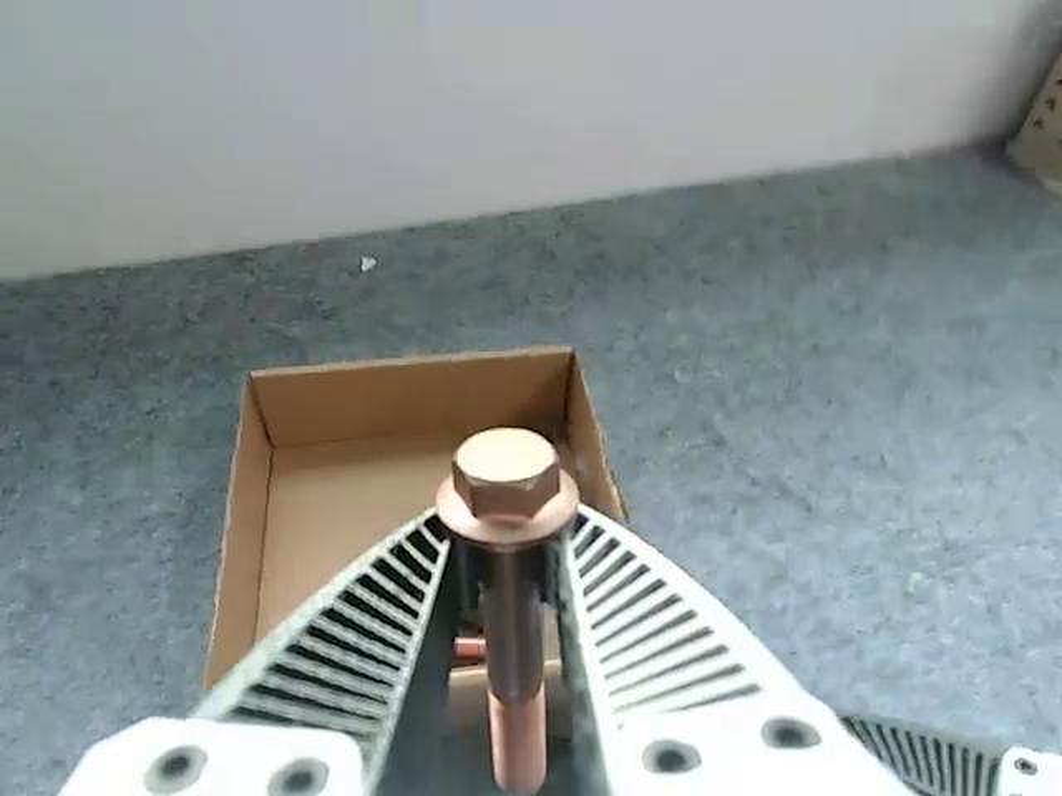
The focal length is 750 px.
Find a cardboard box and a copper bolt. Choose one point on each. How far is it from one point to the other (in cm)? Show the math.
Cardboard box: pixel (344, 446), depth ≈ 37.5 cm
Copper bolt: pixel (506, 498), depth ≈ 11.5 cm
Difference across the image ≈ 9.0 cm
Depth difference = 37.5 − 11.5 = 26.0 cm
Total distance = √(difference across the image² + depth difference²) = √(9.0² + 26.0²) = 27.5 cm
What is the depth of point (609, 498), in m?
0.314
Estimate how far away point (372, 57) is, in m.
0.404
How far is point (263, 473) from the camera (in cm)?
35.1
